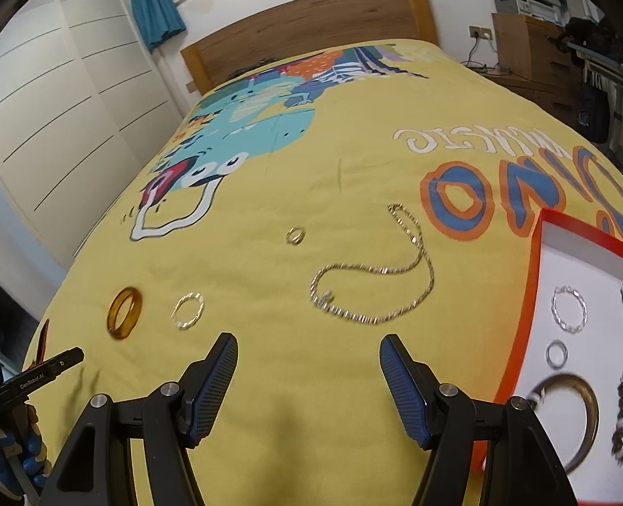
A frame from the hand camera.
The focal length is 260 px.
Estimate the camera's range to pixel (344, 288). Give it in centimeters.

20.0 cm

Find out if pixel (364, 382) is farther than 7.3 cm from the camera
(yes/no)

yes

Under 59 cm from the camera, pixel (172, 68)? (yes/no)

no

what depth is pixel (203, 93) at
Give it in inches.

56.6 in

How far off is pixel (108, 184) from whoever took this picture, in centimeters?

101.3 cm

